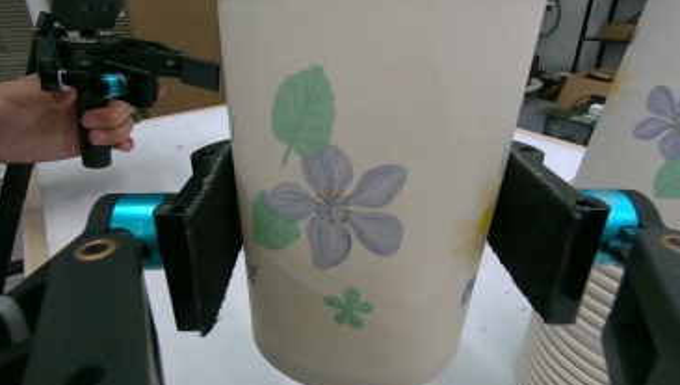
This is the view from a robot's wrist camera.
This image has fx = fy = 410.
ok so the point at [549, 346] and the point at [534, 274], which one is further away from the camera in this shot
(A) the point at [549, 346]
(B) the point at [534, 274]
(A)
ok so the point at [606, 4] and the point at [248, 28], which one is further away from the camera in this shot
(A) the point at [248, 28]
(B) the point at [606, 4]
(B)
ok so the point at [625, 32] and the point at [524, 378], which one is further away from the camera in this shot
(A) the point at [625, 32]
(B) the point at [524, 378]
(A)
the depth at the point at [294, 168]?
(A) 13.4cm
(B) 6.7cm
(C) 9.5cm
(B)
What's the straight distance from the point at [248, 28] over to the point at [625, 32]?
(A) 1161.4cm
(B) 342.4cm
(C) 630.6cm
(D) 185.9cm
(B)
